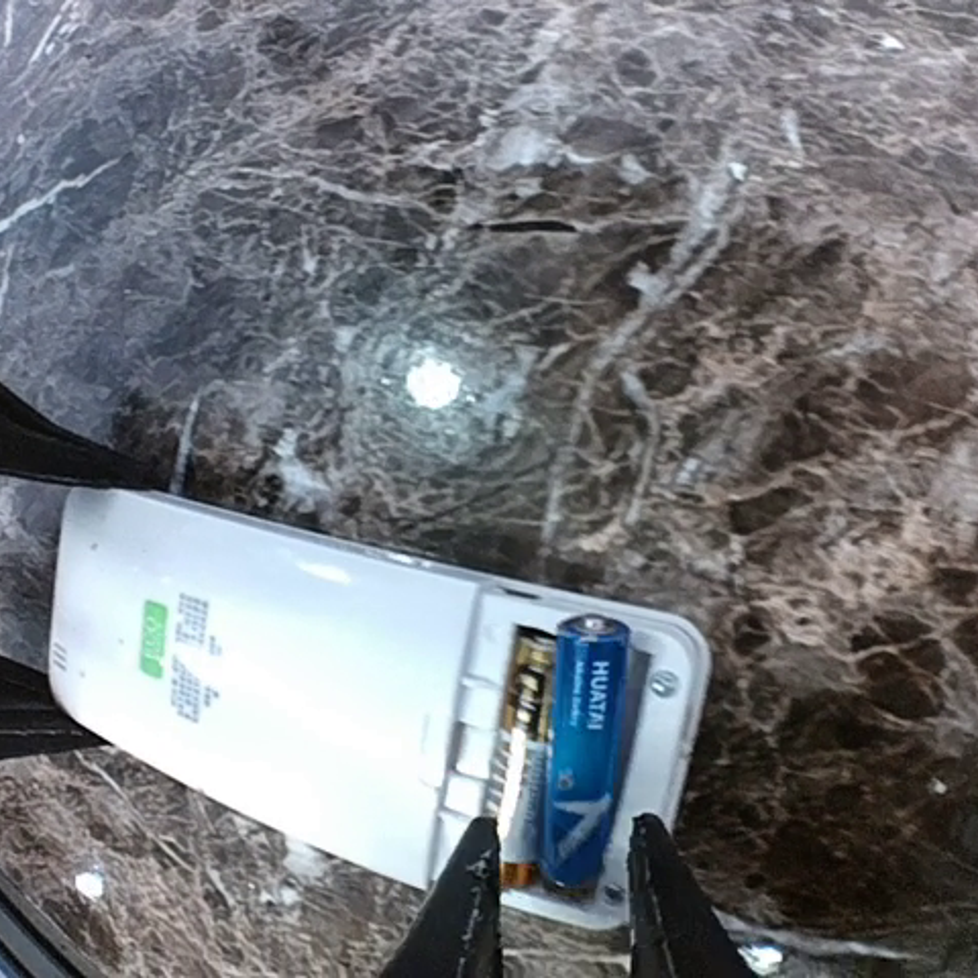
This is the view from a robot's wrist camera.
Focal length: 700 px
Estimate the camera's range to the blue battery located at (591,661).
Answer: approximately 9.3 centimetres
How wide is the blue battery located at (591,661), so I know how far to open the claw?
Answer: approximately 1.0 centimetres
